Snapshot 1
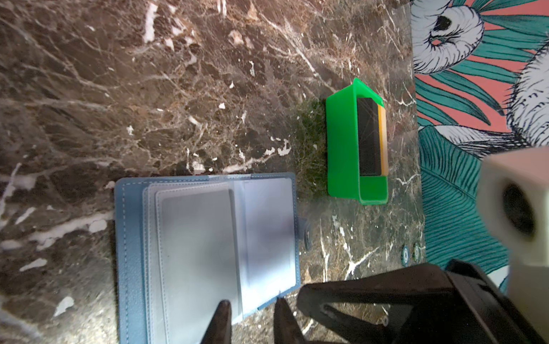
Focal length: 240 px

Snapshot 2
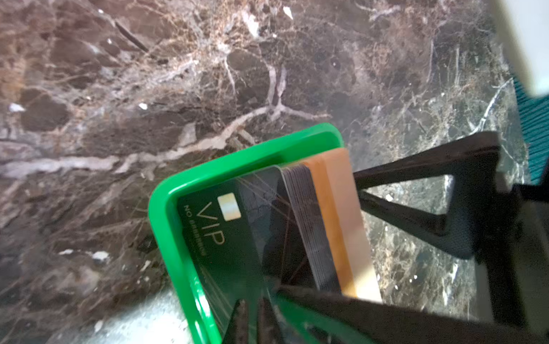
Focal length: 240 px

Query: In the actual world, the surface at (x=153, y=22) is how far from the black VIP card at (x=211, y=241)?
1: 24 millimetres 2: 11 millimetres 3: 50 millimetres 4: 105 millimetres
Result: 4: 105 millimetres
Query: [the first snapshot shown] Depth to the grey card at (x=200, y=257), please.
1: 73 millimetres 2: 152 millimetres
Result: 2: 152 millimetres
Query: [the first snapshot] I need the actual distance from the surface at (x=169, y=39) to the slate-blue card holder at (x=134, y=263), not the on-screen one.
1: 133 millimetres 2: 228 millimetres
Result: 1: 133 millimetres
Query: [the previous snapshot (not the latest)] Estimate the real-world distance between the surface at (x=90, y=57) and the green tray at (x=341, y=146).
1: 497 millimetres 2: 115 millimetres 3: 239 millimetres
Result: 3: 239 millimetres
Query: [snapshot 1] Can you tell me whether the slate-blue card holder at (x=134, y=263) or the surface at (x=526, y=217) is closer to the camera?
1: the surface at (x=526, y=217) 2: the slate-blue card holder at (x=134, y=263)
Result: 1: the surface at (x=526, y=217)
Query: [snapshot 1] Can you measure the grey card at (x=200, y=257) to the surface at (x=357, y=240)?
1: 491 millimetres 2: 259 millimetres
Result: 2: 259 millimetres
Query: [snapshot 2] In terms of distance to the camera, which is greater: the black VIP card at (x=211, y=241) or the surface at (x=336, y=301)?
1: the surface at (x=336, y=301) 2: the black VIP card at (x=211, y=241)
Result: 2: the black VIP card at (x=211, y=241)
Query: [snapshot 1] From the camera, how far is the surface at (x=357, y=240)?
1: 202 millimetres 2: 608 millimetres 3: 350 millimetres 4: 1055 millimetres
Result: 3: 350 millimetres
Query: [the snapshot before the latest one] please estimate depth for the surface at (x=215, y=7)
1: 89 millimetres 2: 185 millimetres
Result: 2: 185 millimetres
